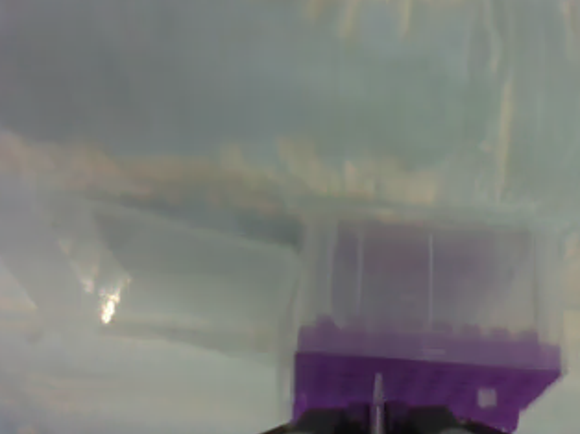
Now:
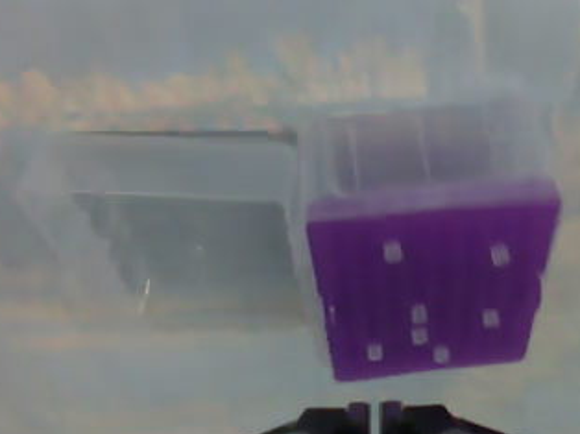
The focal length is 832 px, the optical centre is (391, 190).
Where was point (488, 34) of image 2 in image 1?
[514, 168]
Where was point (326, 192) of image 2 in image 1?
[310, 302]
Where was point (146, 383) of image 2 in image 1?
[111, 366]
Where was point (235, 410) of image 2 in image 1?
[198, 395]
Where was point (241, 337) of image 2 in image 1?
[211, 347]
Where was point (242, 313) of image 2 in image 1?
[215, 331]
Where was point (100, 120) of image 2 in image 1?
[82, 177]
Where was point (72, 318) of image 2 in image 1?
[40, 313]
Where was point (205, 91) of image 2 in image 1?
[199, 170]
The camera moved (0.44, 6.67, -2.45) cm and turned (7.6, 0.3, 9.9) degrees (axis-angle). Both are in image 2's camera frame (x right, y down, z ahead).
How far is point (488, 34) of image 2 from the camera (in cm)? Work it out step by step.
Same point in image 1: (514, 168)
Lens distortion: small
Without the rotation = (514, 168) rotated by (-7.6, -0.3, -9.9) degrees = (514, 258)
Parallax in y = 258 - 34 = 224 px
Pixels from centre = 258 - 190 = 68 px
Depth = (focal length * move down - pixels from centre * move ahead) / parallax = (832 * 6.67 - 68 * (-2.45)) / 224 = (5549.44 - (-166.6)) / 224 = 5716.04 / 224 = 25.5 cm
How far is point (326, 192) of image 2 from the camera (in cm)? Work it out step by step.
Same point in image 1: (310, 302)
Lens distortion: small
Without the rotation = (310, 302) rotated by (-7.6, -0.3, -9.9) degrees = (334, 430)
Parallax in y = 430 - 192 = 238 px
Pixels from centre = 430 - 190 = 240 px
Depth = (focal length * move down - pixels from centre * move ahead) / parallax = (832 * 6.67 - 240 * (-2.45)) / 238 = (5549.44 - (-588)) / 238 = 6137.44 / 238 = 25.8 cm
